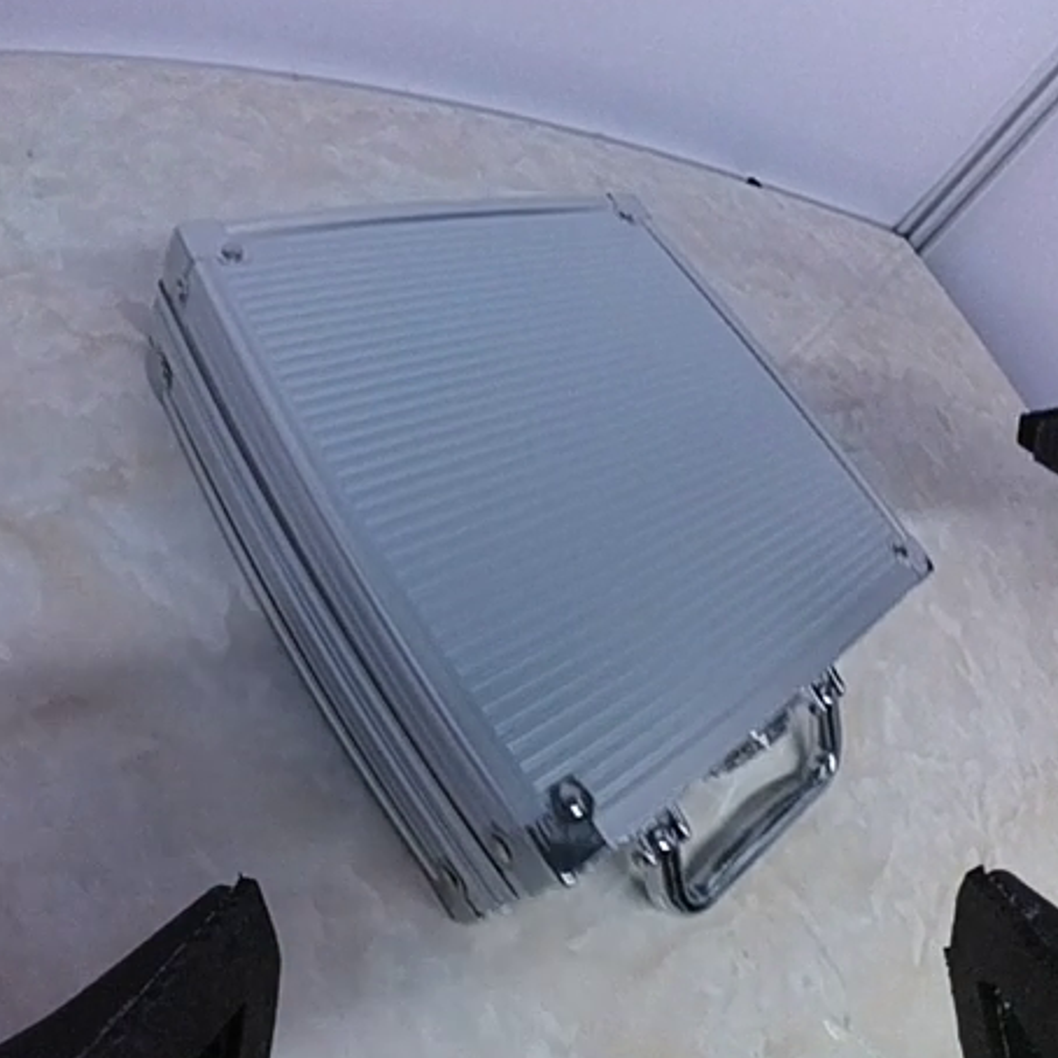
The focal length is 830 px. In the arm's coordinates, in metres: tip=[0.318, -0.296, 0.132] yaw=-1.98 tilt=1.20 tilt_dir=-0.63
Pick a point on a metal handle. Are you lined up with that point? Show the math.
Metal handle: pixel (693, 886)
Going straight down, the gripper lands at: (368, 1004)
Error right in the picture: about 0.097 m
Error up in the picture: about 0.044 m
Picture right, in the arm's axes = (cos(yaw), sin(yaw)) = (cos(-1.98), sin(-1.98)) = (-0.398, -0.917)
Picture up, in the arm's axes = (-sin(yaw), cos(yaw)) = (0.917, -0.398)
Move = error right * picture right + error up * picture up = 0.097 * (-0.398, -0.917) + 0.044 * (0.917, -0.398) = (0.002, -0.106) m
New position = tip + move = (0.318, -0.296) + (0.002, -0.106) = (0.320, -0.402) m
Length of the move = sqrt(0.002^2 + (-0.106)^2) = 0.106 m
Lined up (within 0.02 m)? 0.106 >= 0.02, so no
